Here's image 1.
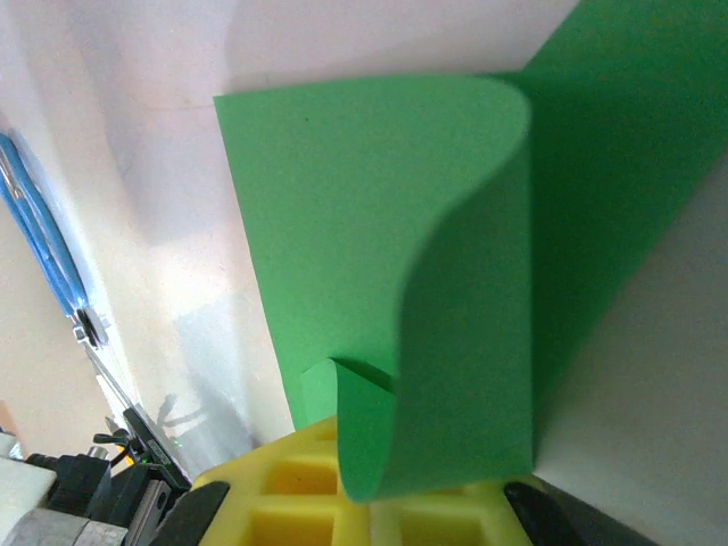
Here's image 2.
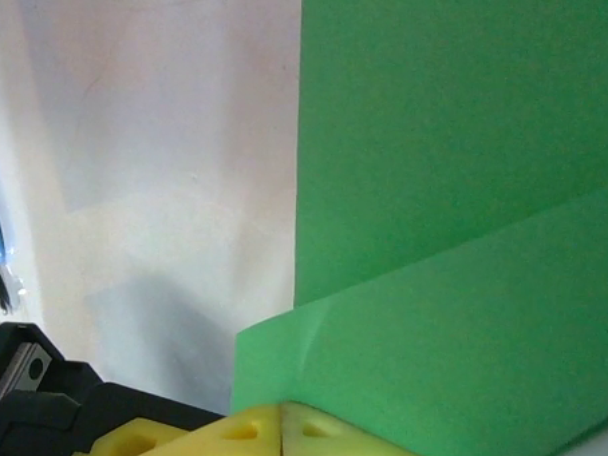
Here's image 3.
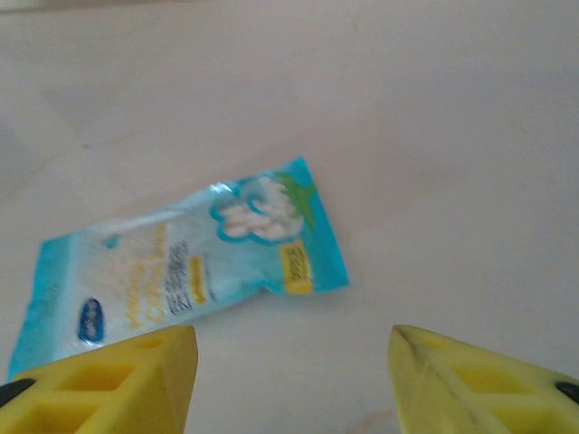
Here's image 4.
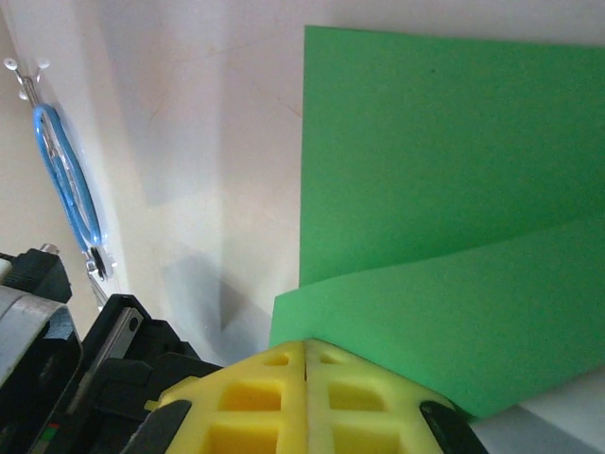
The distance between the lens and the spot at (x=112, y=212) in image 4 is 13 in.
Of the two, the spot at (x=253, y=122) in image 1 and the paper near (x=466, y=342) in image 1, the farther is the spot at (x=253, y=122) in image 1.
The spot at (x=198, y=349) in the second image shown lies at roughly 7 in from the camera.
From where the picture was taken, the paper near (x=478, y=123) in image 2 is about 3 in away.
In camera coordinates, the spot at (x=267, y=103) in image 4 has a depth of 4 in.
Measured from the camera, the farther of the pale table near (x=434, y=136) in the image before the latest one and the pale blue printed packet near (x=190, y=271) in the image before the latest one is the pale table.
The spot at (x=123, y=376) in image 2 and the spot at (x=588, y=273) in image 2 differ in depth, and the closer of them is the spot at (x=588, y=273) in image 2.
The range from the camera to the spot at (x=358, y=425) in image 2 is 3 in.
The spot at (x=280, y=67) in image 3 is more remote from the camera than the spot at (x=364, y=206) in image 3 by 4 in.
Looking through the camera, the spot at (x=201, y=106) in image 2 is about 5 in away.
